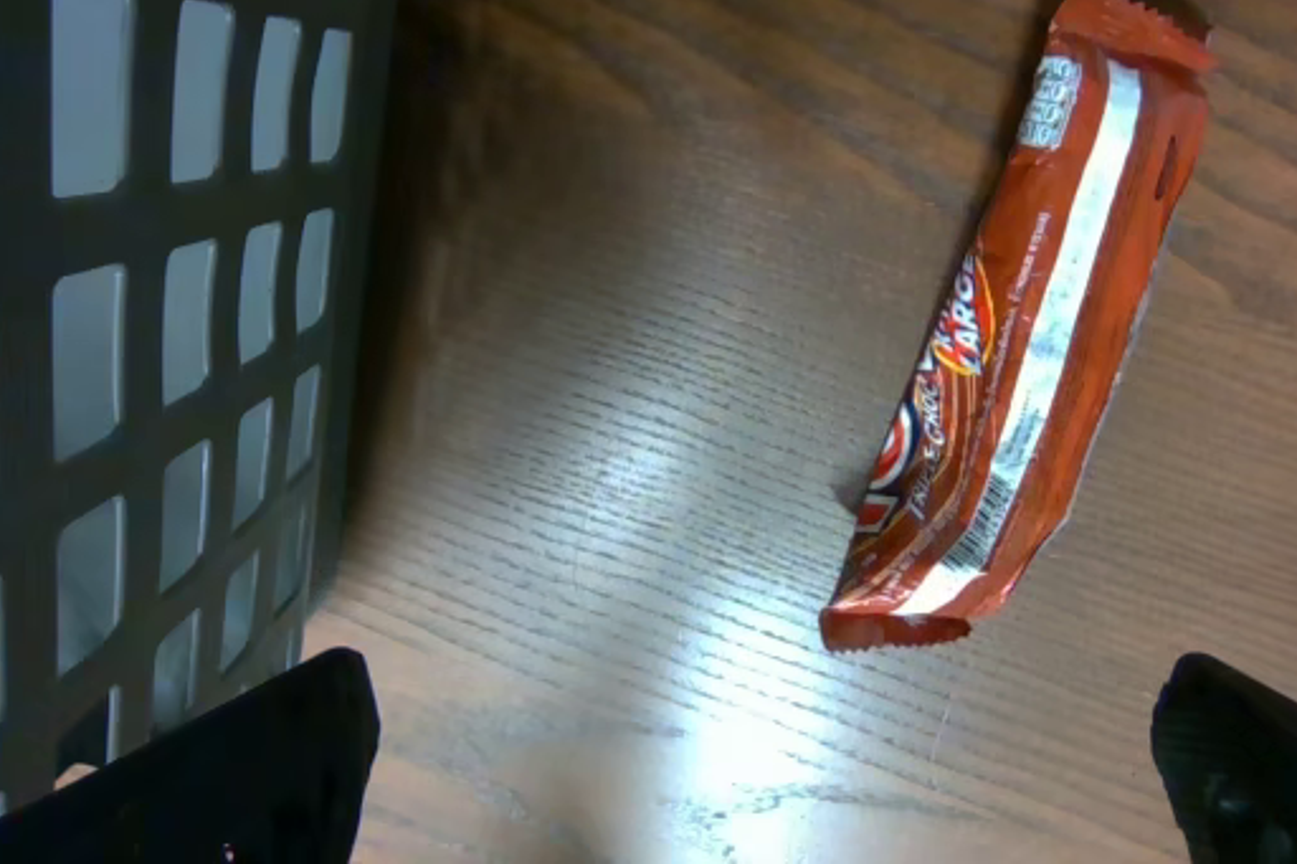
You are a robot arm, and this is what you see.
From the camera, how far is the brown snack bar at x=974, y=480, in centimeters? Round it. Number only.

21

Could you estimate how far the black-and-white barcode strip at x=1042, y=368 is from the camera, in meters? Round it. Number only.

0.19

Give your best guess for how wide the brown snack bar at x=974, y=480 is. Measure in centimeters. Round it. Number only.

4

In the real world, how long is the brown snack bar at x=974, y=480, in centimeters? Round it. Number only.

17

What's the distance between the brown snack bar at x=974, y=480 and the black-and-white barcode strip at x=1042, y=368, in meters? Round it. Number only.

0.03

